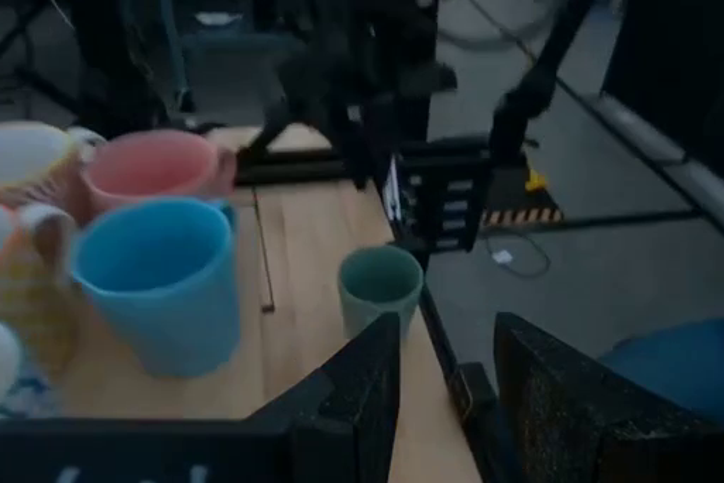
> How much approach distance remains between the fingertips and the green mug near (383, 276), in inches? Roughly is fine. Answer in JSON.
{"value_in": 15}
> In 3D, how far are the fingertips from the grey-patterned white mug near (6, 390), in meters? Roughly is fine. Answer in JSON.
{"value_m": 0.20}
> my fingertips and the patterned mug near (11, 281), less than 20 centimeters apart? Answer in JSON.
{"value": false}
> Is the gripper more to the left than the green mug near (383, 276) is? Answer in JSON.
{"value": false}
